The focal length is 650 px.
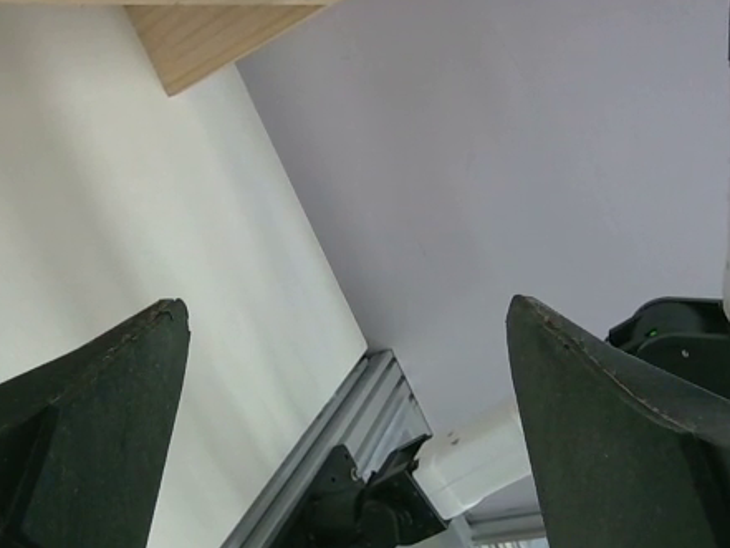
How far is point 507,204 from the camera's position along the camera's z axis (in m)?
0.795

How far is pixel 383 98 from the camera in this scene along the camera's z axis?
79.2 cm

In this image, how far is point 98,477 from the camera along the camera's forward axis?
9.9 cm

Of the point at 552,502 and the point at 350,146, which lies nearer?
the point at 552,502

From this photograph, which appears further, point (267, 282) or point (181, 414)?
point (267, 282)

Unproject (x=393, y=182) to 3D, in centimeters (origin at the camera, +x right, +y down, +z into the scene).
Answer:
(3.5, -11.8, 83.0)

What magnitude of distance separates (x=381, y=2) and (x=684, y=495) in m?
0.762

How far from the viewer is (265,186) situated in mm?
772

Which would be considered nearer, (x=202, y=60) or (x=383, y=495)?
(x=383, y=495)

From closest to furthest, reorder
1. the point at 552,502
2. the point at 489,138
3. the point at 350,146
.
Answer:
the point at 552,502
the point at 489,138
the point at 350,146

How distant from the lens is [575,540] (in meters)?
0.108

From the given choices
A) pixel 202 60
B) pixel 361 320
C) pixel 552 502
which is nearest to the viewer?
pixel 552 502

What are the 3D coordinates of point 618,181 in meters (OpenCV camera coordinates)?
(0.290, -0.107, 0.745)

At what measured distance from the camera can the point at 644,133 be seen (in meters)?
0.717

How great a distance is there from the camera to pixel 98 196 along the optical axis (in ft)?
1.755

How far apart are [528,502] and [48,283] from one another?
2.414 ft

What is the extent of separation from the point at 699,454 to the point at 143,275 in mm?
536

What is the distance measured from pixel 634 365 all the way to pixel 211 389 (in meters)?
0.526

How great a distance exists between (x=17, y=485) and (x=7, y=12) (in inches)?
21.70

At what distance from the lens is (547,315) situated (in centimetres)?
12.7

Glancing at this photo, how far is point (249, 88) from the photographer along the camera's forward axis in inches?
32.36

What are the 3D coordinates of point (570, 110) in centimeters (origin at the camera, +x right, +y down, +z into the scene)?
(23.3, -18.6, 73.1)

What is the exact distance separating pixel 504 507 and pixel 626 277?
39.2 centimetres
